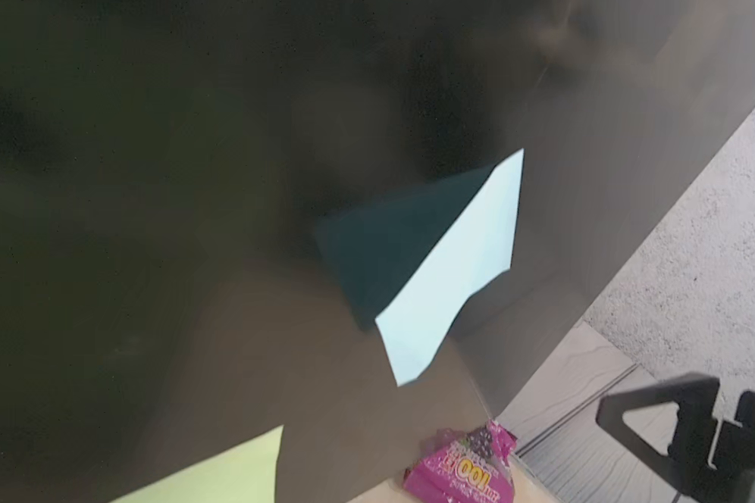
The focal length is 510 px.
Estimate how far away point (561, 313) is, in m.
0.367
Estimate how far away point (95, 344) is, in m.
0.115
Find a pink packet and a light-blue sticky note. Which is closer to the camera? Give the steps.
Pink packet: pixel (460, 480), depth: about 57.8 cm
Light-blue sticky note: pixel (470, 256), depth: about 20.3 cm
Depths: 20.3 < 57.8
Closer: light-blue sticky note
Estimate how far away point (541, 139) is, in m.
0.180
